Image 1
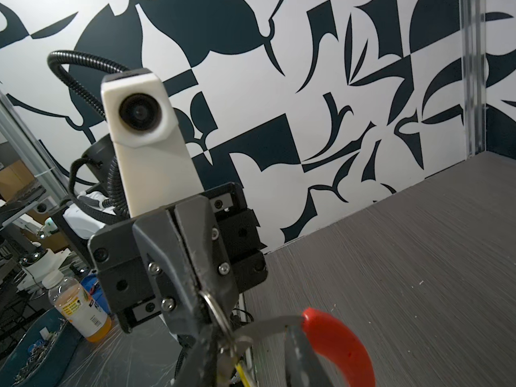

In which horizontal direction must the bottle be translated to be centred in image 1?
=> right
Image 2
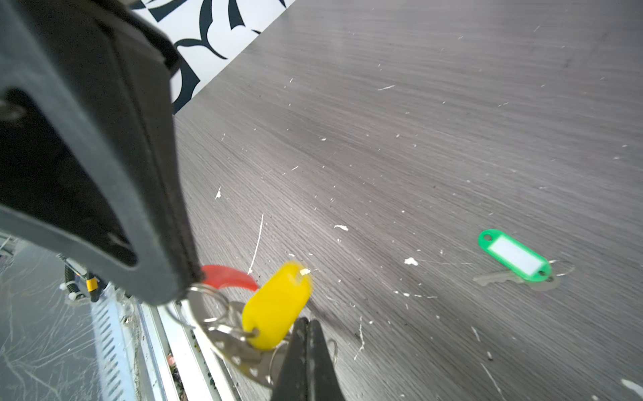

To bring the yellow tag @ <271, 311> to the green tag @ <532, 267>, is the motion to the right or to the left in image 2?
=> right
